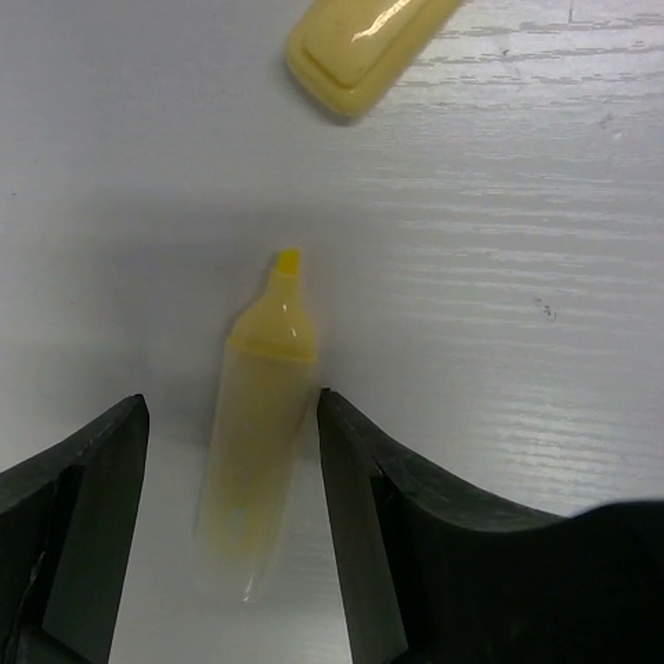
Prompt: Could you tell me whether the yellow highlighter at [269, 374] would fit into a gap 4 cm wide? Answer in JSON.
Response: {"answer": true}

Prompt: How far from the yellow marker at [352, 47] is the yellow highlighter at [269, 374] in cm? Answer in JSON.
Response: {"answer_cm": 8.0}

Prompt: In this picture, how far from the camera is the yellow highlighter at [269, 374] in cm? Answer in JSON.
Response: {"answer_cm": 14.7}

